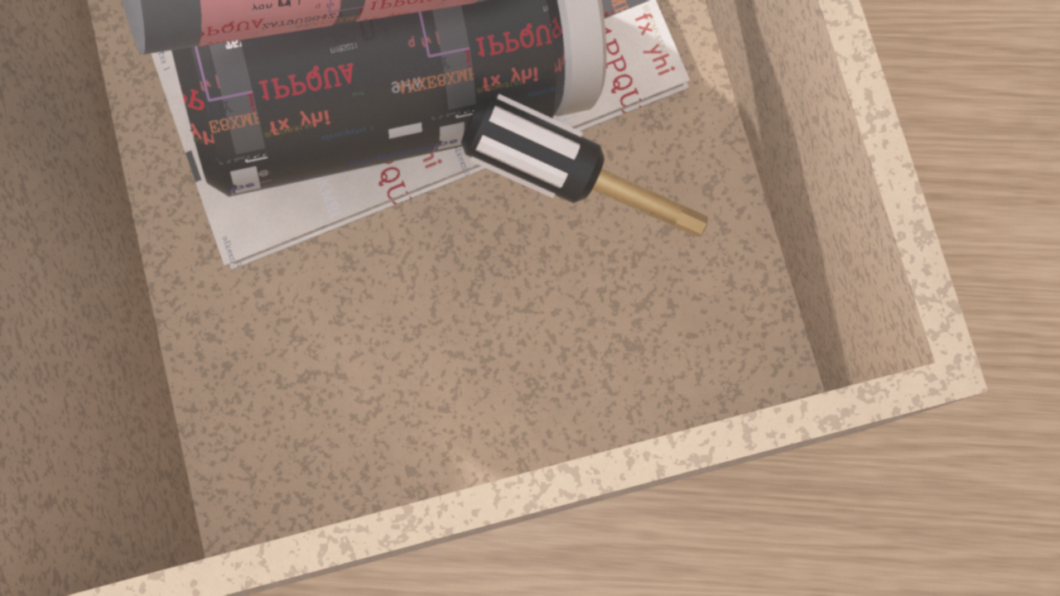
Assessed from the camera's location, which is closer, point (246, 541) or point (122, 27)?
point (246, 541)

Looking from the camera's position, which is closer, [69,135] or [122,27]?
[69,135]

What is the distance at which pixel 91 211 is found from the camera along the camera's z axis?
458 mm

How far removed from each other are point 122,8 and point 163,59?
35 millimetres

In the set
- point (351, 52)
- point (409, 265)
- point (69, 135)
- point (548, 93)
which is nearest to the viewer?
point (351, 52)

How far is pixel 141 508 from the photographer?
42.9 cm

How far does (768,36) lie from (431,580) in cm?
23.1

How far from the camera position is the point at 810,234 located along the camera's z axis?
412 mm

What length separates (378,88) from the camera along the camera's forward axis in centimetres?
40.3

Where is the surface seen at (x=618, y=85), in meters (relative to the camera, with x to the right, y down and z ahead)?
(0.034, -0.081, 0.483)

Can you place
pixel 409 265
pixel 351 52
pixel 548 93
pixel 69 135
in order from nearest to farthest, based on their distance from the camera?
pixel 351 52 → pixel 548 93 → pixel 69 135 → pixel 409 265

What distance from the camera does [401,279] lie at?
488mm

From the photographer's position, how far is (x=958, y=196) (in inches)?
18.79

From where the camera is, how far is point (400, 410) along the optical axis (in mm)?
479

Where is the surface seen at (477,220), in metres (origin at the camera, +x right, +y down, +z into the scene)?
(-0.020, -0.030, 0.489)

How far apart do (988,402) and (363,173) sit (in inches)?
9.81

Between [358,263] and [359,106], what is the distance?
3.90 inches

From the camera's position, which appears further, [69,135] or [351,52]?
[69,135]

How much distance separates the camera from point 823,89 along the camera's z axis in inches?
13.34

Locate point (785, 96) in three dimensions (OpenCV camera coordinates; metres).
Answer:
(0.079, -0.063, 0.391)

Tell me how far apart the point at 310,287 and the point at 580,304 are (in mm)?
105

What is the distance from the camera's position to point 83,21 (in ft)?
1.66

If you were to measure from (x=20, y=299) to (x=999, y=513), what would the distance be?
34.2cm
